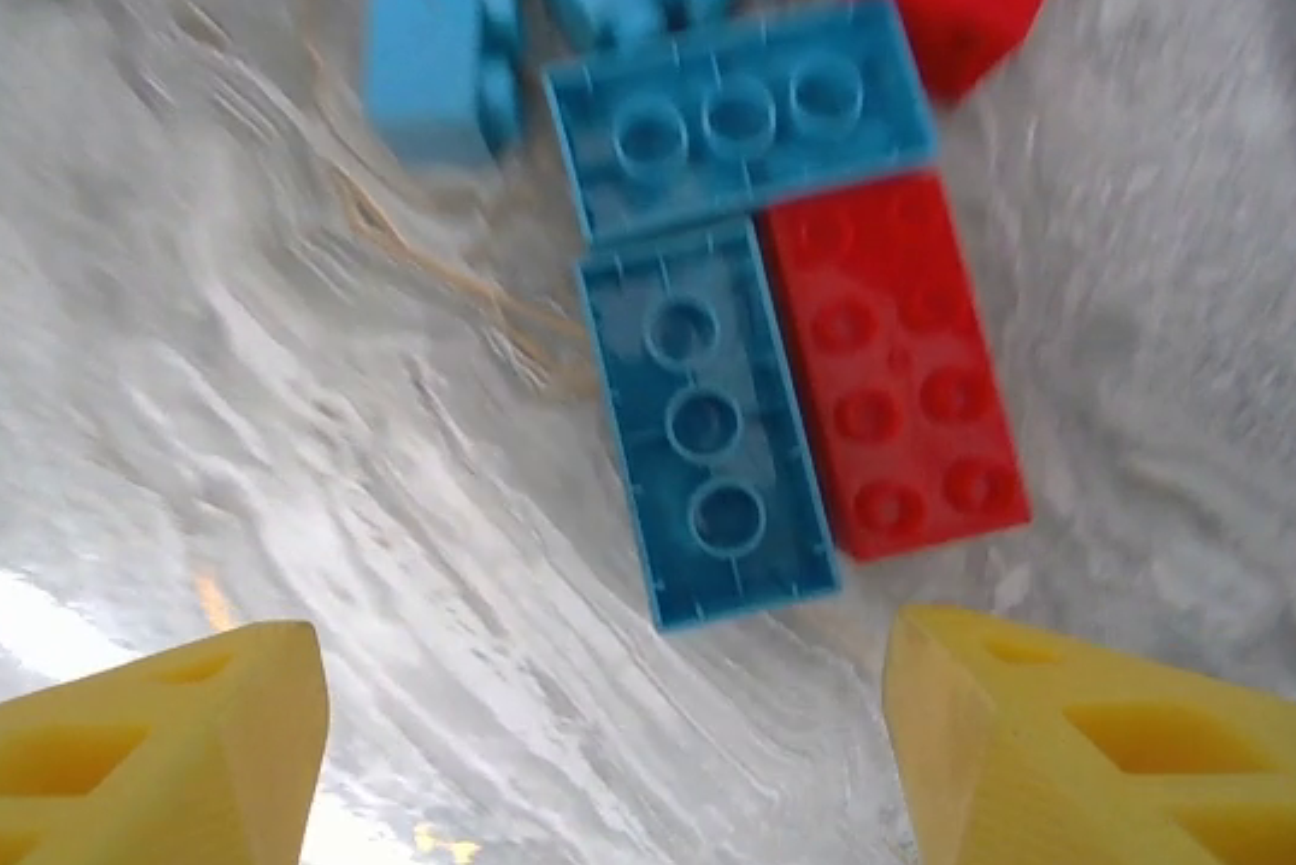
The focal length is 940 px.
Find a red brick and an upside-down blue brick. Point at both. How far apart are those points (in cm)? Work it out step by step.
Red brick: at (892, 360), depth ≈ 16.2 cm
Upside-down blue brick: at (704, 422), depth ≈ 16.0 cm
Offset across the image ≈ 3.4 cm
Depth offset = 16.2 - 16.0 = 0.2 cm
Straight-line distance = √(offset across the image² + depth offset²) = √(3.4² + 0.2²) = 3.4 cm
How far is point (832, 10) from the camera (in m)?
0.164
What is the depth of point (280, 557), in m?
0.179
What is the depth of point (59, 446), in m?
0.183
